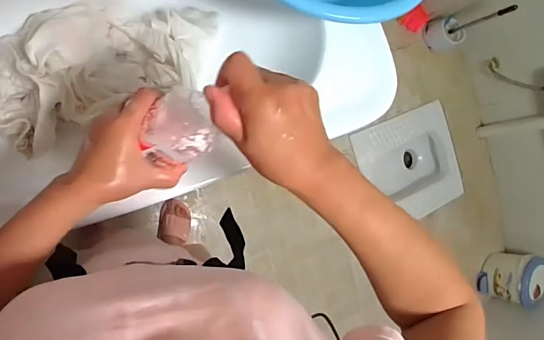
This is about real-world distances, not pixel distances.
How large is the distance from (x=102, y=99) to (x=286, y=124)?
36.1 cm

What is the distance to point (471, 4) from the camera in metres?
1.507

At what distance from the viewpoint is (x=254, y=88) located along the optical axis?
32.1 cm

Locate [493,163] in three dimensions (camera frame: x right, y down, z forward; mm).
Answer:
(1044, -19, 1780)

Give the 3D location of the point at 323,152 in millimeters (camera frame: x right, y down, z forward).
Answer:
(43, -14, 353)

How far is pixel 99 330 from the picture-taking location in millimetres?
250

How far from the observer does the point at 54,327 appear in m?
0.245

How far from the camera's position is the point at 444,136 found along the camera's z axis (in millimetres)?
1701

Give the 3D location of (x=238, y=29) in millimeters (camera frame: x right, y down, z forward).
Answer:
(-49, -231, 680)

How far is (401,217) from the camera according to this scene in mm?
354

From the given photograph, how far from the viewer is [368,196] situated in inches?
13.83

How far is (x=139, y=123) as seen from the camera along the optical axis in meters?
0.376

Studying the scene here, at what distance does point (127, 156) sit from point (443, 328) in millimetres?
329

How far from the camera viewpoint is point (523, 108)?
1589mm

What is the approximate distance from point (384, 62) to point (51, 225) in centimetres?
51.8

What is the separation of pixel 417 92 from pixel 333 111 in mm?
1309
